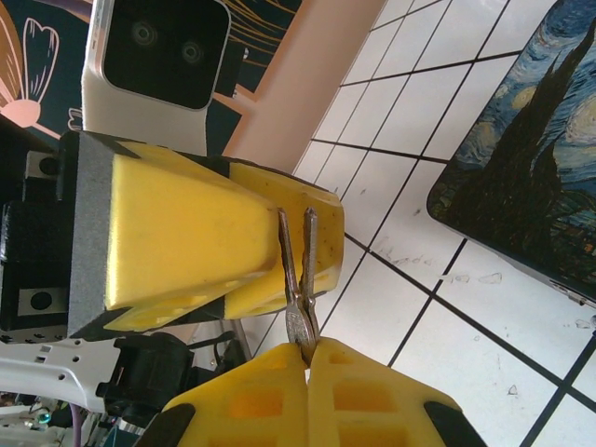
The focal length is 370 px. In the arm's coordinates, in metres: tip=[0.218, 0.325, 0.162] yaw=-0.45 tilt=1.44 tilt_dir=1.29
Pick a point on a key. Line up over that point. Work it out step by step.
Key: at (309, 251)
Spot straight below the gripper: (305, 363)
Offset right in the image ≈ 0.017 m
Offset up in the image ≈ 0.019 m
Image right, in the arm's axes = (cos(yaw), sin(yaw)) = (cos(-0.45), sin(-0.45)) = (0.900, -0.435)
Image up, in the arm's axes = (-sin(yaw), cos(yaw)) = (0.435, 0.900)
Move = offset right · image right + offset up · image up = 0.017 · (0.900, -0.435) + 0.019 · (0.435, 0.900) = (0.024, 0.010) m
Target = tip + move = (0.218, 0.325) + (0.024, 0.010) = (0.242, 0.335) m
Distance to move = √(0.024² + 0.010²) = 0.026 m
Already lined up (within 0.02 m)? 0.026 ≥ 0.02, so no
